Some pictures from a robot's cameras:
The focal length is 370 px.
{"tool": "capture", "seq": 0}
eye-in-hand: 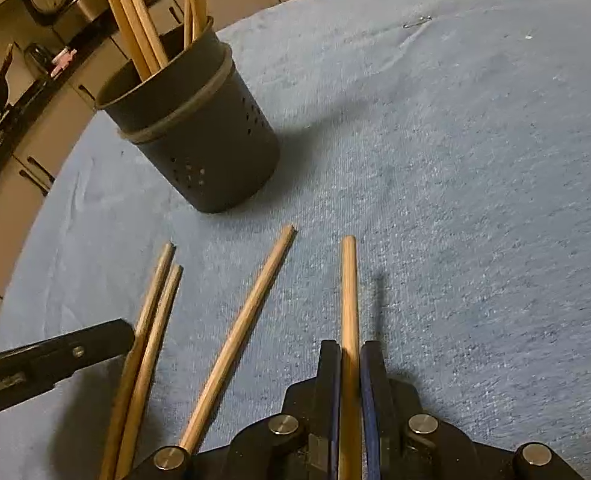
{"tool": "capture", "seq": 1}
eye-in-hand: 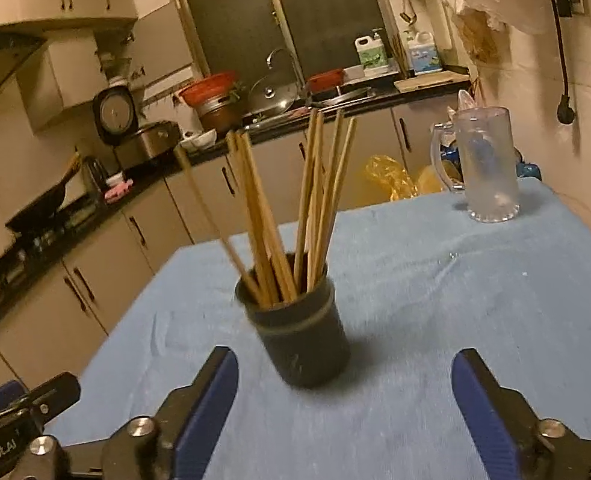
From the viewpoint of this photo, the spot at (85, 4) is 1.369 metres away.
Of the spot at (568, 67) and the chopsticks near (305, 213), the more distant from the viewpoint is the spot at (568, 67).
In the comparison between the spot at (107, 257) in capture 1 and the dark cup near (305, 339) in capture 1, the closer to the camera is the dark cup near (305, 339) in capture 1.
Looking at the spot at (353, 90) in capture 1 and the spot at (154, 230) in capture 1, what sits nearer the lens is the spot at (154, 230) in capture 1.
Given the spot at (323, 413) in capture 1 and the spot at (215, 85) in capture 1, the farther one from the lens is the spot at (215, 85) in capture 1.
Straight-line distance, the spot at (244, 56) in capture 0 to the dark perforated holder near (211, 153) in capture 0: 0.231 metres.
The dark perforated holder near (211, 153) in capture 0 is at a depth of 0.186 metres.
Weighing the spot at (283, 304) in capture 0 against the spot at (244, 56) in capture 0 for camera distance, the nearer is the spot at (283, 304) in capture 0.
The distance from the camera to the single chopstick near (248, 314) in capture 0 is 0.171 metres.
